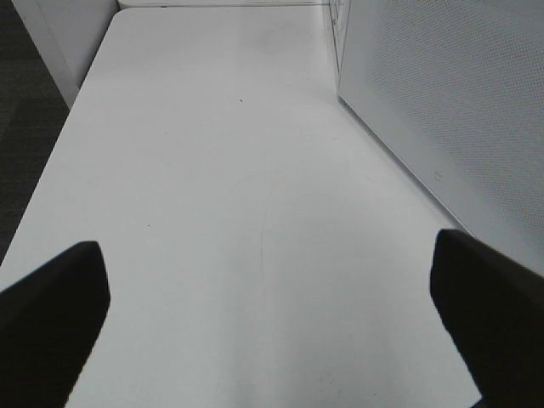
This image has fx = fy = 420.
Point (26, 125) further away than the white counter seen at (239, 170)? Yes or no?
Yes

